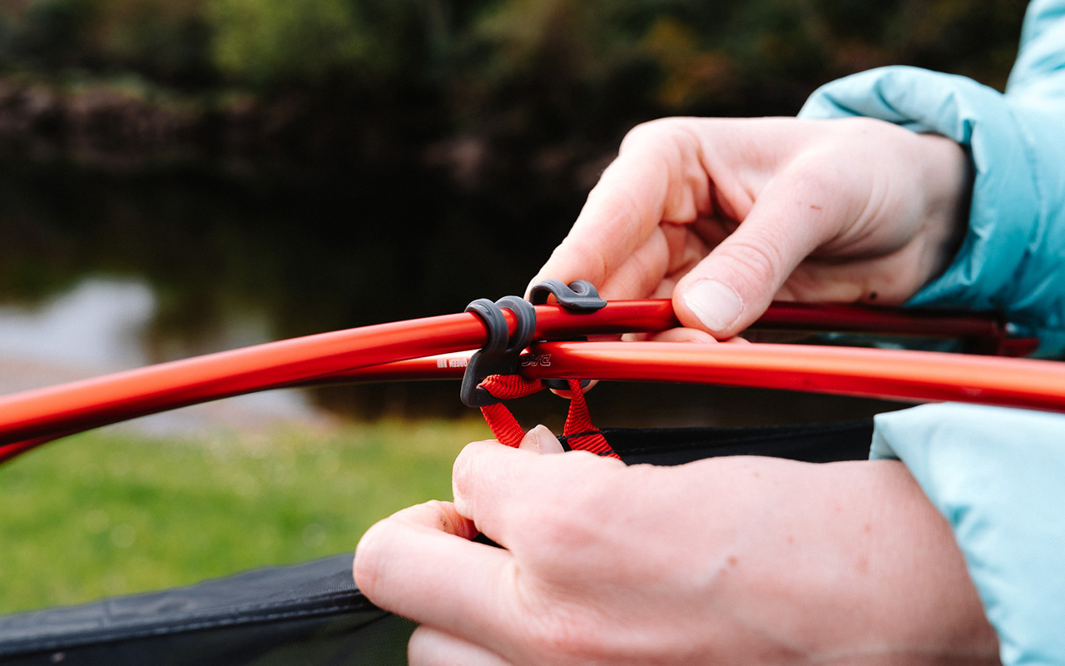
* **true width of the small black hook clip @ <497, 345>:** 1.8 centimeters
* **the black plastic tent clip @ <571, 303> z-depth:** 27.5 centimeters
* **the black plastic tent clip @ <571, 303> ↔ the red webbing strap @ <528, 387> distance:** 2.6 centimeters
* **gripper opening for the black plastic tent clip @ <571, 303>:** 2.0 centimeters
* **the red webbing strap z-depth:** 27.2 centimeters
